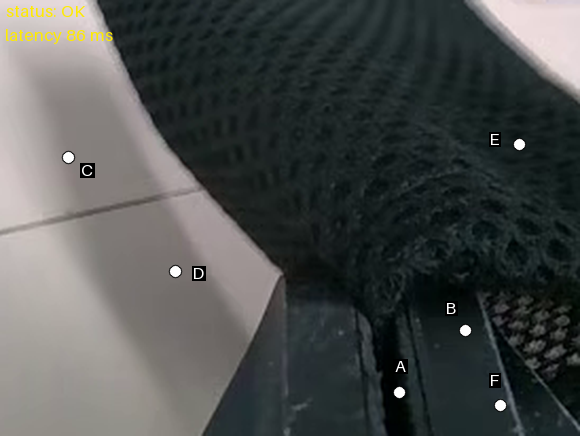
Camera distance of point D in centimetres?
21.0 centimetres
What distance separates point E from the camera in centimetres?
11.7 centimetres
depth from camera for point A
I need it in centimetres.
6.9 centimetres
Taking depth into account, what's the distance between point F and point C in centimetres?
18.8 centimetres
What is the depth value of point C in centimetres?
23.3 centimetres
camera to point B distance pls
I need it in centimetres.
7.1 centimetres
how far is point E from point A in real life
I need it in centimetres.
5.8 centimetres
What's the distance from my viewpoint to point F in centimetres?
6.5 centimetres
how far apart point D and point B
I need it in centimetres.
14.6 centimetres
